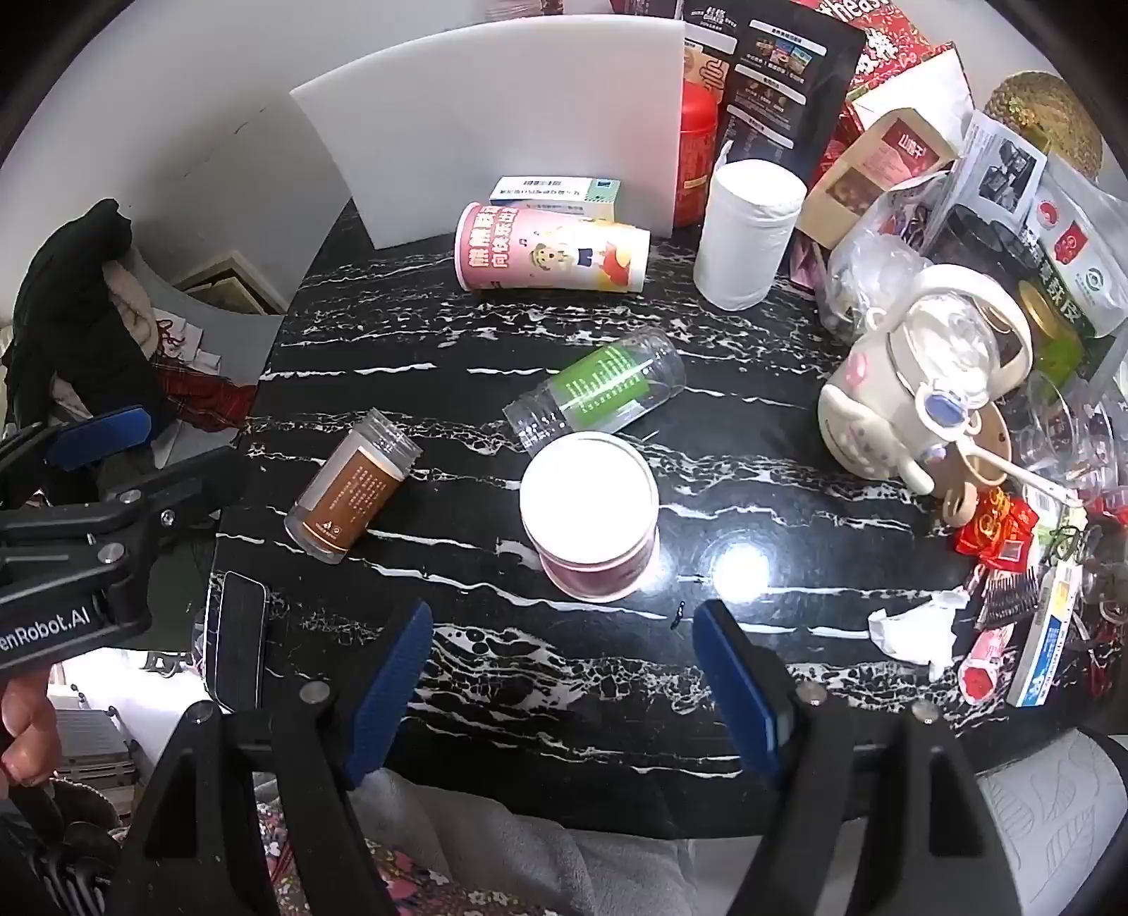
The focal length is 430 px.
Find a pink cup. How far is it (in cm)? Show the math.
Pixel: (589, 518)
Edge pixels: (520, 516), (658, 516)
Span in pixels = 658 - 520 = 138 px
Physical span ≈ 5.9 cm
Distance from the camera = focal length * physical span / span in pixels = 430 * 5.9 / 138 = 18.4 cm
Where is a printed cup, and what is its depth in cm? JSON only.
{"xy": [554, 249], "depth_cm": 32.1}
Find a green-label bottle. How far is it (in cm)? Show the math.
Pixel: (600, 392)
Edge pixels: (577, 362), (618, 430)
Span in pixels = sqrt((618 - 577)^2 + (430 - 362)^2) = 79 px
Physical span ≈ 5.6 cm
Distance from the camera = focal length * physical span / span in pixels = 430 * 5.6 / 79 = 30.5 cm
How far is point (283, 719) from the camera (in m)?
0.063
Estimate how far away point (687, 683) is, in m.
0.280
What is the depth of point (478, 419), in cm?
35.6
